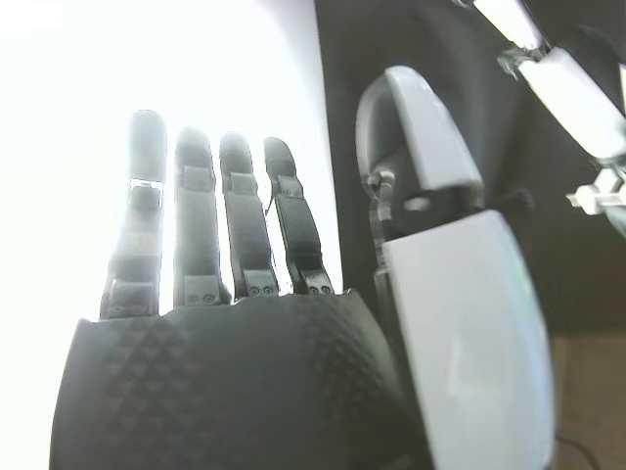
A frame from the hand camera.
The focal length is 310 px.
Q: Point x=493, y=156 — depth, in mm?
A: 718 millimeters.
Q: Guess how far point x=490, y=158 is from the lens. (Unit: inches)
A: 28.2 inches.
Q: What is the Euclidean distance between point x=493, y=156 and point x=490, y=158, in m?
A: 0.010 meters.
